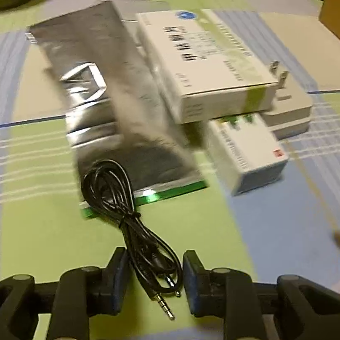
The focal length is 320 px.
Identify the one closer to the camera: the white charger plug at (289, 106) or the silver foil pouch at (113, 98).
The silver foil pouch is nearer.

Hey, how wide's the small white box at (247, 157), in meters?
Somewhere near 0.047 m.

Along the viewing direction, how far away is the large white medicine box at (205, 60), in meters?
It's about 0.202 m away.

